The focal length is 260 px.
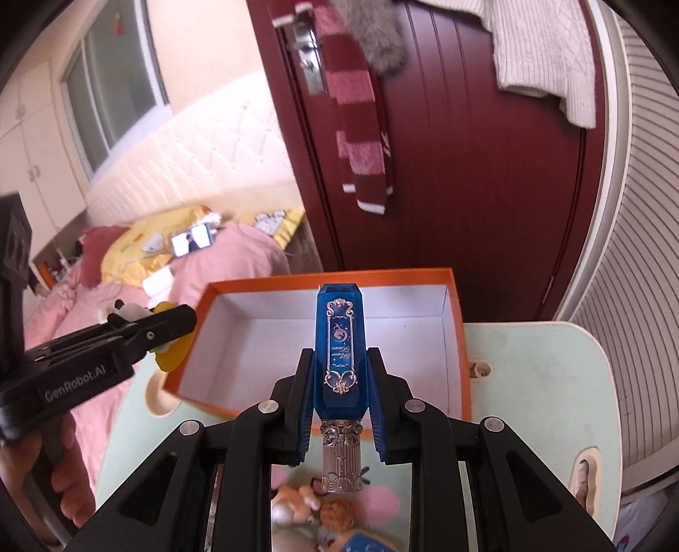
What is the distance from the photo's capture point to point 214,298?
259 mm

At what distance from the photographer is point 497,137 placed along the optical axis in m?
0.423

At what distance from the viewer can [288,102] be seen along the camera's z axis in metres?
0.503

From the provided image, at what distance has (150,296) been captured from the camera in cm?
61.7

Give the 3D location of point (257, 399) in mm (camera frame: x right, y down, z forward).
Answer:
(-78, 106, 228)

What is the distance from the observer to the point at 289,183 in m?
0.678

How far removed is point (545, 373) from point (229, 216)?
936 mm

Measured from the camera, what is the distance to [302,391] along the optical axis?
0.270 ft

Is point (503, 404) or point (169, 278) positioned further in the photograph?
point (169, 278)

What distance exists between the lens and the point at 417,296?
0.221m

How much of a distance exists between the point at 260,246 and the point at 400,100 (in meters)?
0.486

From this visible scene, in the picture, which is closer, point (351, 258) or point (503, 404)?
point (503, 404)

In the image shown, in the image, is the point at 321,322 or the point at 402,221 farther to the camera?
the point at 402,221

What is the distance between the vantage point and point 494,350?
21.1 cm

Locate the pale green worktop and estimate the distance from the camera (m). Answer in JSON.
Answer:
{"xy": [543, 382], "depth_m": 0.174}

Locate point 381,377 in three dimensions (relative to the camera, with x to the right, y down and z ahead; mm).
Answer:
(15, 31, 88)

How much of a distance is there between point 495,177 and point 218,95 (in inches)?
29.79

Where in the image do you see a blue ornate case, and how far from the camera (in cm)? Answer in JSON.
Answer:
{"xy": [340, 348], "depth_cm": 10.9}

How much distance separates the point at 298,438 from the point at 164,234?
89.5 centimetres
